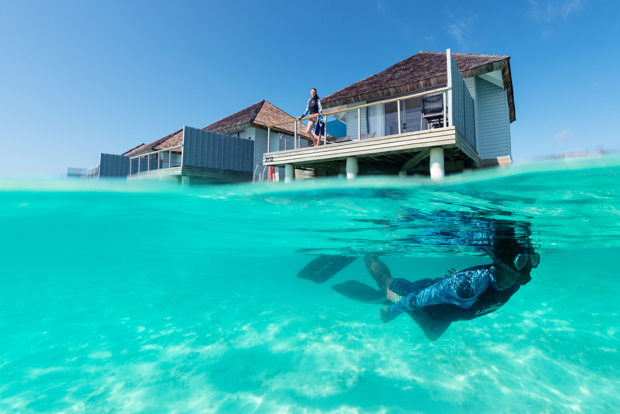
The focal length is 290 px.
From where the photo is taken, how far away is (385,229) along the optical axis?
831cm

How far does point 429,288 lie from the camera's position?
5.82 metres

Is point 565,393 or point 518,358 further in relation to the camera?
point 518,358

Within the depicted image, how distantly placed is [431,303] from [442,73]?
32.0 feet

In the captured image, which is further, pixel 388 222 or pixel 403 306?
pixel 388 222

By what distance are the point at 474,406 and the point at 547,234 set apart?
6.11 m

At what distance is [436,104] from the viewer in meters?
12.2

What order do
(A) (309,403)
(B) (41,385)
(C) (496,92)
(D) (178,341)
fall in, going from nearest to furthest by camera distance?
(A) (309,403), (B) (41,385), (D) (178,341), (C) (496,92)

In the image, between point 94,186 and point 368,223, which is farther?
point 368,223

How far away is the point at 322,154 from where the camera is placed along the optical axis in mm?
10424

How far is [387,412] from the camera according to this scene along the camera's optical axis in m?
5.40

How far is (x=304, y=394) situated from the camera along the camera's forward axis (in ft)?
19.4

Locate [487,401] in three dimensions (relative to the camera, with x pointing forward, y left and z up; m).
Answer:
(5.85, -3.52, -3.87)

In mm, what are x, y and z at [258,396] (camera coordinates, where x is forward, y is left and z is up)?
(5858, 1055, -3824)

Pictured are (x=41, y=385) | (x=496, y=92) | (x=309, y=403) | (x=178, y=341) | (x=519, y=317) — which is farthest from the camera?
(x=496, y=92)

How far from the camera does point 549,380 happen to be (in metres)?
6.70

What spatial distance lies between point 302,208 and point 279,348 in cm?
405

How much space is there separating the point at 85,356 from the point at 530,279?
449 inches

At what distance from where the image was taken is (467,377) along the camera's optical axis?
6633 mm

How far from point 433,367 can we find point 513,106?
16.7 meters

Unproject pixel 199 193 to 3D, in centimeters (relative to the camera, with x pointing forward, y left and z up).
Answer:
(649, 253, 33)

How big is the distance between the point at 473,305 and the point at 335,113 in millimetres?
11595

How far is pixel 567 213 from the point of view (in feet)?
21.8
